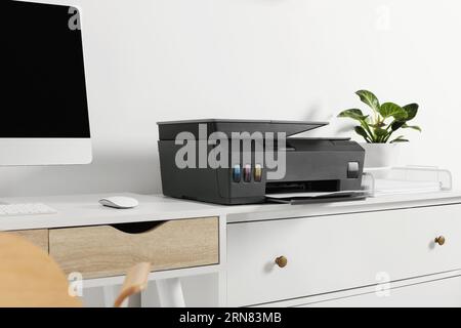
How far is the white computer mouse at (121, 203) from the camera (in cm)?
142.4
